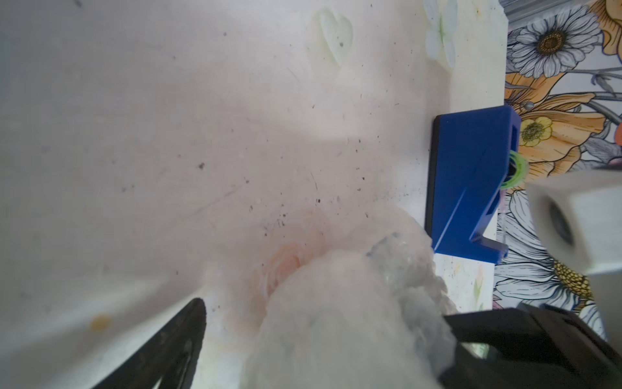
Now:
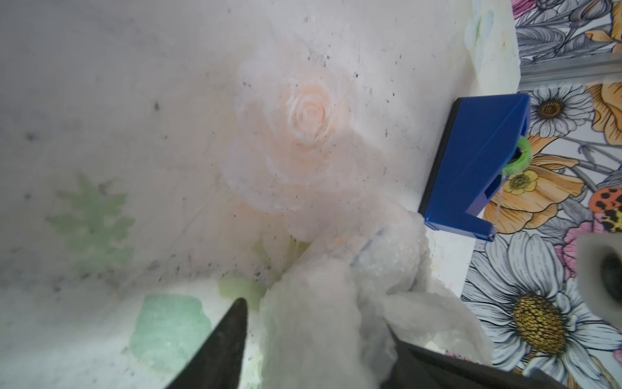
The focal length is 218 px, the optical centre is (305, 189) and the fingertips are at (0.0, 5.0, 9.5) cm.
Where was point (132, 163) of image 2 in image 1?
out of view
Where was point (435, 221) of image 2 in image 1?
[443, 253]
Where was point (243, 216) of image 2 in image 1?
out of view
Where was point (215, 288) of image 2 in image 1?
out of view
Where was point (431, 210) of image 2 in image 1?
[436, 240]
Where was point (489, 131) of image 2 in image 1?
[476, 152]
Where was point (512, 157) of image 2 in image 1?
[507, 175]
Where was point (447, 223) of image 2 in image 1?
[455, 255]
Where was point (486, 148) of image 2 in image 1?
[477, 172]
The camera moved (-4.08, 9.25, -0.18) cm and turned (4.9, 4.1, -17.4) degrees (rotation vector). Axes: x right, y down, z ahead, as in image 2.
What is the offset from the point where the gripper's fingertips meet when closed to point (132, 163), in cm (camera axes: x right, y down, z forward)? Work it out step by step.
Match in image 1: out of view, so can't triangulate
Depth by eye ≈ 7.9 cm
Right of the camera = (x - centre x) × depth / focal length = (132 - 305) × 7.9 / 218 = -6.3 cm
Down from the camera = (y - centre y) × depth / focal length = (163 - 189) × 7.9 / 218 = -0.9 cm
From the fingertips = (right, down, depth) - fingertips = (-6.3, -0.9, 7.9) - (0.0, 5.0, 9.5) = (-6.3, -5.9, -1.6) cm
Between the fingers? no
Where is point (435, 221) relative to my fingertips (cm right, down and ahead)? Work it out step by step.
Match in image 1: (443, 253)
Lens distortion: small
Corrected for the turn = (443, 253) rotated by (-4.9, -4.1, 17.4) degrees = (399, 307)
Shift in y = 307 - 221 = 86 px
Pixels from centre = 307 - 189 = 118 px
Depth = (focal length × move down - pixels from centre × move ahead) / shift = (218 × 9.25 - 118 × (-0.18)) / 86 = (2016.5 - (-21.24)) / 86 = 2037.74 / 86 = 23.7 cm
Right of the camera ≈ 14.2 cm
Down from the camera ≈ 3.3 cm
From the fingertips = (right, down, depth) - fingertips = (14.2, 3.3, 23.7) - (0.0, 5.0, 9.5) = (14.2, -1.7, 14.2) cm
Between the fingers? no
